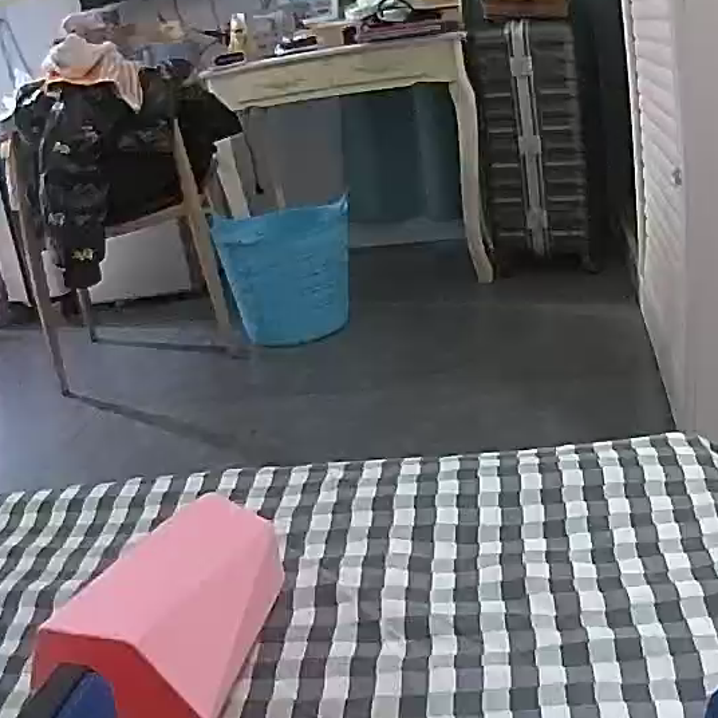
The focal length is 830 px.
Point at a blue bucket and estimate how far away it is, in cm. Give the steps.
Pixel: (283, 261)
Edge pixels: (230, 285), (349, 265)
Apparent size = √((349 − 230)² + (285 − 265)²) = 121 px
Physical size ≈ 30.1 cm
Depth = focal length × physical size / apparent size = 830 × 30.1 / 121 = 206.5 cm
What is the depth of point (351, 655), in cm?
29.9
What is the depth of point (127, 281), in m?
2.53
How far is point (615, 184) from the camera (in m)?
2.22
